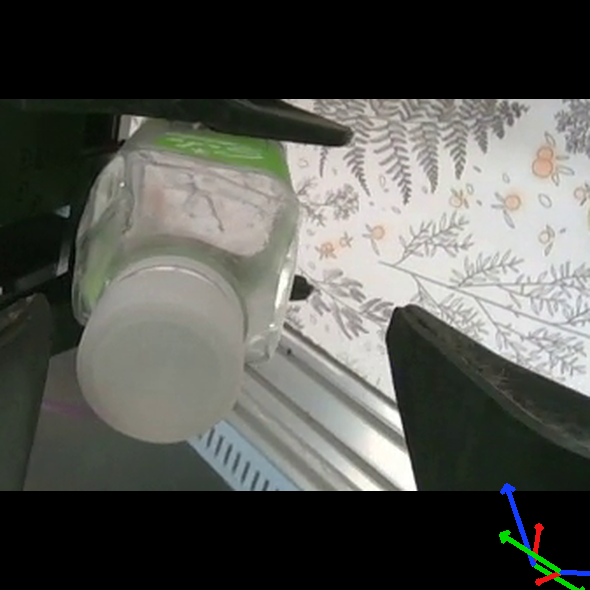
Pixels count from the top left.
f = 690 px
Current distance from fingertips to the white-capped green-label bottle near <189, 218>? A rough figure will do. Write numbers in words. one inch
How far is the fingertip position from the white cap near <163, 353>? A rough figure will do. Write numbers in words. one inch
